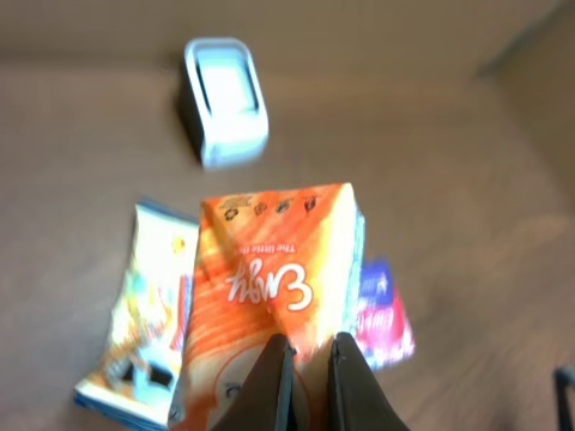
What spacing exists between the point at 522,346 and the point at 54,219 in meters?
0.679

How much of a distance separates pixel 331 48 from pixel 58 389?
59.7 cm

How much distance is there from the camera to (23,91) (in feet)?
1.461

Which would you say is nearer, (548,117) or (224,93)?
(224,93)

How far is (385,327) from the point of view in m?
0.444

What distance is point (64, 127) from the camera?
1.466ft

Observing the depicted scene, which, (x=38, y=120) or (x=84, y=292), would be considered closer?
(x=84, y=292)

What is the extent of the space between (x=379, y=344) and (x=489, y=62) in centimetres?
79.7

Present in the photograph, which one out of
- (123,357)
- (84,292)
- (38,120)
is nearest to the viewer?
(123,357)

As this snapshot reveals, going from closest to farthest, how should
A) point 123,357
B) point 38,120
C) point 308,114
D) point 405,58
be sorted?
point 123,357 → point 38,120 → point 308,114 → point 405,58

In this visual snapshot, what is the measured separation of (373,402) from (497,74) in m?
1.079

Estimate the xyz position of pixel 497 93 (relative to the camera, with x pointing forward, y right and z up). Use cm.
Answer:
(93.1, 51.8, 29.9)

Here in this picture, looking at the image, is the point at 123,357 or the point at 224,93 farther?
the point at 224,93

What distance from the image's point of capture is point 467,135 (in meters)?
0.793

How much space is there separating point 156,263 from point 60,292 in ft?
0.297

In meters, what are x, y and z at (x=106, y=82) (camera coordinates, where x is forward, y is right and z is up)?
(0.493, -0.226, 0.167)

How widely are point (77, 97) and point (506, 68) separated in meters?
0.924

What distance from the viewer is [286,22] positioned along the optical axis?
0.561 m

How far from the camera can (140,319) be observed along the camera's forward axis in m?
0.381

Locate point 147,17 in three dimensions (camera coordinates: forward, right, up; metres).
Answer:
(0.472, -0.167, 0.238)

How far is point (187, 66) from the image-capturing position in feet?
1.464

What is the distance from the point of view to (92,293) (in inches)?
15.29

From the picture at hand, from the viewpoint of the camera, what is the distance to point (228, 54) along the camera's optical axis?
1.555 feet
